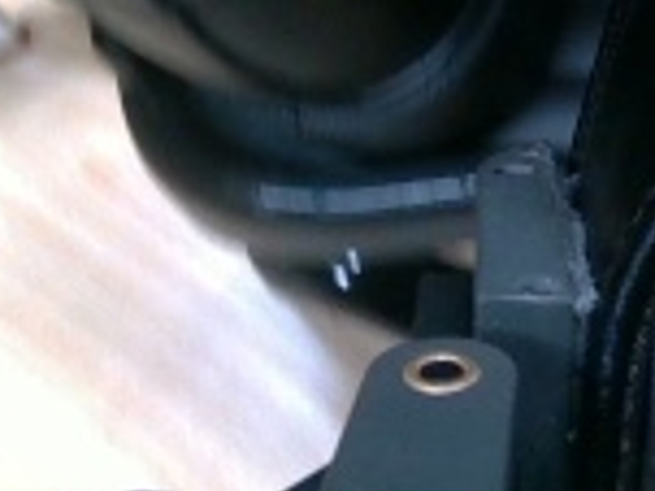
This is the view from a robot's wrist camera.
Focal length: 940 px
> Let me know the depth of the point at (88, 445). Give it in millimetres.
It's about 330 mm away.
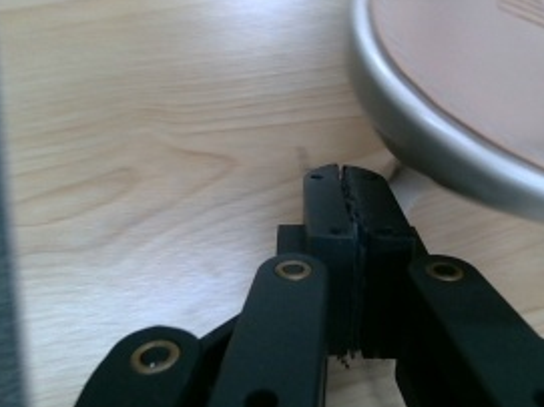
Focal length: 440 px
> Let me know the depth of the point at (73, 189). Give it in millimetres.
It's about 109 mm away.
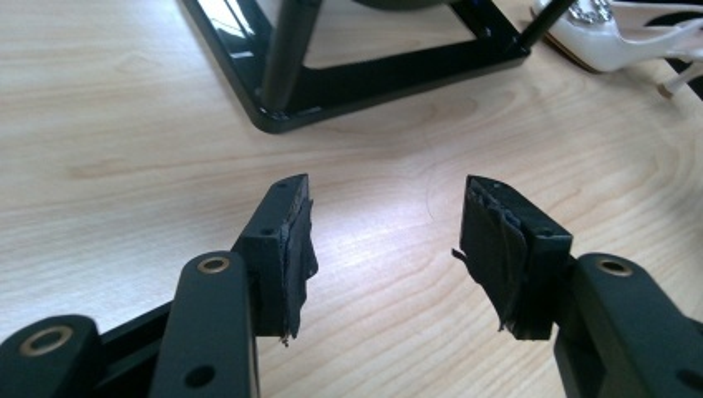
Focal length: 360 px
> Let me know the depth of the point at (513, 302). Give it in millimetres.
It's about 79 mm away.
